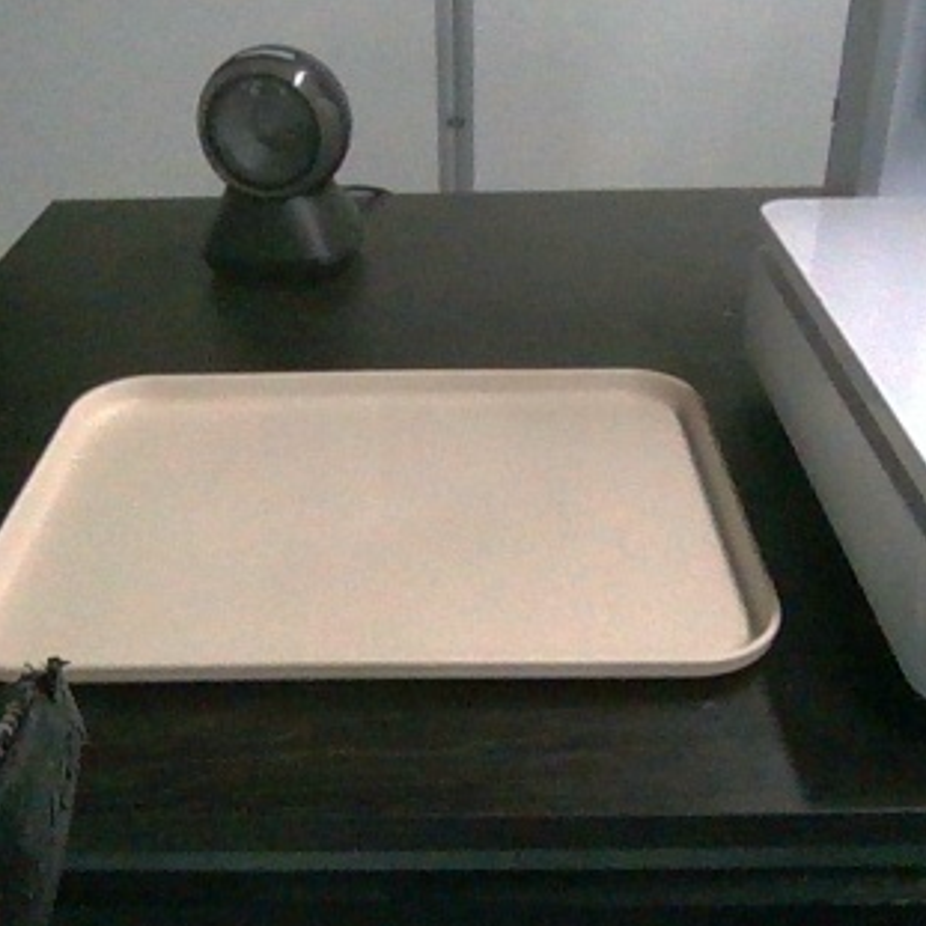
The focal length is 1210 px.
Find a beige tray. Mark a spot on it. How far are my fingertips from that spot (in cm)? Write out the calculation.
Where the fingertips would meet: pixel (558, 720), depth ≈ 10.0 cm
Beige tray: pixel (224, 525), depth ≈ 50.4 cm
Ahead = object depth − fingertip depth = 50.4 − 10.0 = 40.4 cm
Right of the fingertips ≈ -10.5 cm
Down from the fingertips ≈ 0.9 cm
Total distance = √(ahead² + right² + down²) = √(40.4² + (-10.5)² + 0.9²) = 41.8 cm
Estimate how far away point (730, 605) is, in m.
0.443
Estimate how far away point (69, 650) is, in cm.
43.2
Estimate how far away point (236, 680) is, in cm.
42.2
